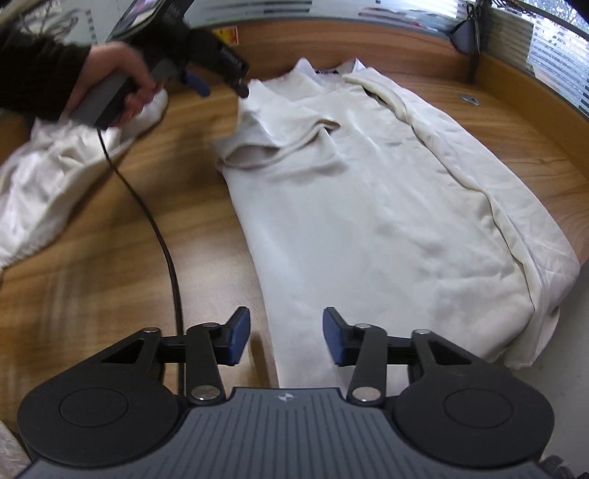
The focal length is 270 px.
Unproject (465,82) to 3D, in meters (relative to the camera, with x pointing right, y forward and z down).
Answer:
(0.559, 0.586, -0.508)

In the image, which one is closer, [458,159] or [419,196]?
[419,196]

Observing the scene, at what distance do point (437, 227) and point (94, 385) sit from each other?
0.843 ft

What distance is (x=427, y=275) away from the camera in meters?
0.189

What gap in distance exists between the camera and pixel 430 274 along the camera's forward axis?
0.620ft

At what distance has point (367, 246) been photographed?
21.0cm

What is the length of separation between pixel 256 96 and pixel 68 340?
1.353ft

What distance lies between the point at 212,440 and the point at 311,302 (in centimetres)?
14.0

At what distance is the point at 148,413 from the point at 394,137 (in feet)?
1.208

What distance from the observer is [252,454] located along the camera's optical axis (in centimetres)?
3.8

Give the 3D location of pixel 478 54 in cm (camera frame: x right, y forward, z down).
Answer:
(58.5, 50.7, -58.2)

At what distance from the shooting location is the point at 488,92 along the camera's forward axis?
0.548m

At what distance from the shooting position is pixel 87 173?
267 mm

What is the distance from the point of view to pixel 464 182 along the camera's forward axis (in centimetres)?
25.7

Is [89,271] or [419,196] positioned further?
[419,196]

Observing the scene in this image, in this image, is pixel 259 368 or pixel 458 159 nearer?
pixel 259 368

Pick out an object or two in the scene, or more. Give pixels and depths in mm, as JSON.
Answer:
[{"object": "cream satin short-sleeved shirt", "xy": [368, 221], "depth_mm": 226}]

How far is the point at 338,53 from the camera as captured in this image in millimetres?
498
